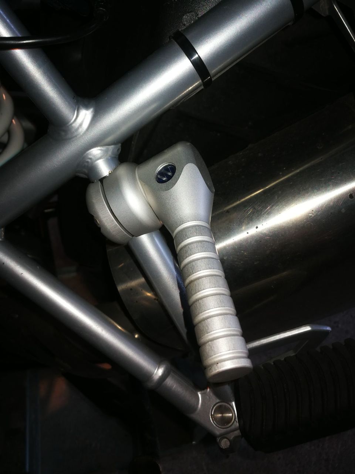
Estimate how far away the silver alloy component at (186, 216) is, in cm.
22.7
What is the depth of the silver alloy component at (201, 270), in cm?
22.2
